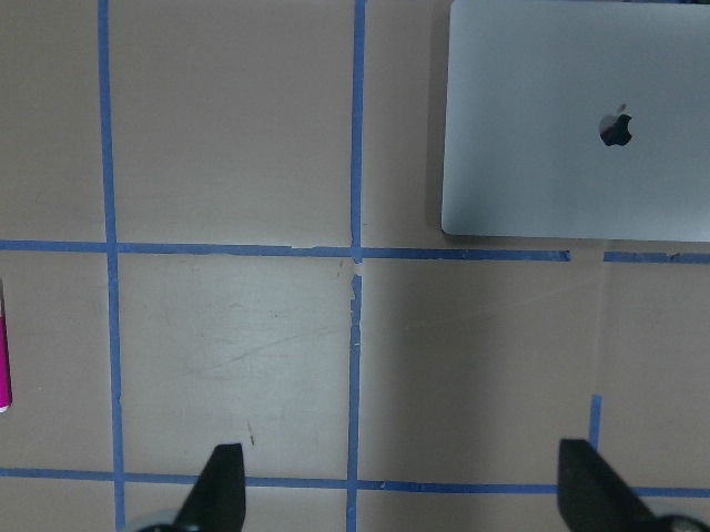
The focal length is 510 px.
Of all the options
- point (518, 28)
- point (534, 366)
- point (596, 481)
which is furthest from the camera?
point (534, 366)

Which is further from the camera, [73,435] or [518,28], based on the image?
[73,435]

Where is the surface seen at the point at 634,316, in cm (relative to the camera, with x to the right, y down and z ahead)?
(27.0, 4.7, 50.3)

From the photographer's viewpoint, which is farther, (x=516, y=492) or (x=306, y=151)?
(x=516, y=492)

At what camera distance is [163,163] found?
498 mm

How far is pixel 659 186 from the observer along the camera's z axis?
1.571ft

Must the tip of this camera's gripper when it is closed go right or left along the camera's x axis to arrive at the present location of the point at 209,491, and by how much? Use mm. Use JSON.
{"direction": "left", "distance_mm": 47}

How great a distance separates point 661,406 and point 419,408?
0.791 ft

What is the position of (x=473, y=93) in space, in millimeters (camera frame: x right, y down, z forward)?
(106, -160, 473)

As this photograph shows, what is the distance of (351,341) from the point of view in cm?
51.4

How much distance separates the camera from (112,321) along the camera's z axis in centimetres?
51.8

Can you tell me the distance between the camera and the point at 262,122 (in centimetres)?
49.1

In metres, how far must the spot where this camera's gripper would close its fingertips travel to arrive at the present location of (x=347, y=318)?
0.352

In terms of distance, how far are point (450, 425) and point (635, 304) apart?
8.51 inches

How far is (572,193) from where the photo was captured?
48.1 centimetres

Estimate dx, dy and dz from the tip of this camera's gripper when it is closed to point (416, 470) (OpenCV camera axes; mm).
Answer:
(48, 150, 367)

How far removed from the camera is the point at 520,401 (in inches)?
20.31

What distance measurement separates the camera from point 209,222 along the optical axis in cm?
50.4

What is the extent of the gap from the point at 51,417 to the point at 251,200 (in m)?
0.309

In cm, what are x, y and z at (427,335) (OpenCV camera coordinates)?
(6.9, 6.7, 51.1)

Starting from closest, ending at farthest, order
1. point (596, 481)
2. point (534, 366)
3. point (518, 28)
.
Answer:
point (596, 481) < point (518, 28) < point (534, 366)

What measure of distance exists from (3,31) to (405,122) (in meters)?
0.392

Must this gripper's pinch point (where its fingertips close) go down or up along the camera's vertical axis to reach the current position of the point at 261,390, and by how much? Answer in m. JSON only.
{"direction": "down", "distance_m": 0.067}

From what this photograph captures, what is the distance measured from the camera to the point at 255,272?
0.508m

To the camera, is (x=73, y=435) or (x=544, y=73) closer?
(x=544, y=73)

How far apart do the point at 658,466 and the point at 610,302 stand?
17.9 centimetres

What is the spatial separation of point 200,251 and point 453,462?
33.3cm
